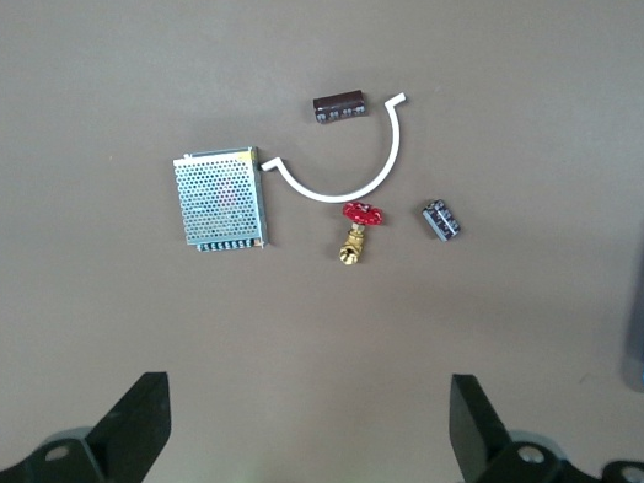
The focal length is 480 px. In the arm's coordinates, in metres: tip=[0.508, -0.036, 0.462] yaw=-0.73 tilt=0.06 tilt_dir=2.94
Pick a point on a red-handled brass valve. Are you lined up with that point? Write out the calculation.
Red-handled brass valve: pixel (358, 230)
Where the gripper would land: (351, 226)
Error right in the picture ≈ 0.010 m
Error up in the picture ≈ -0.005 m
Picture right, in the arm's axes = (cos(yaw), sin(yaw)) = (cos(-0.73), sin(-0.73)) = (0.745, -0.667)
Picture up, in the arm's axes = (-sin(yaw), cos(yaw)) = (0.667, 0.745)
Move = error right × picture right + error up × picture up = 0.010 × (0.745, -0.667) + (-0.005) × (0.667, 0.745) = (0.004, -0.010) m
Target = tip + move = (0.508, -0.036) + (0.004, -0.010) = (0.512, -0.046) m
Length of the move = √(0.004² + (-0.010)²) = 0.011 m
Lined up (within 0.02 m)? 0.011 < 0.02, so yes
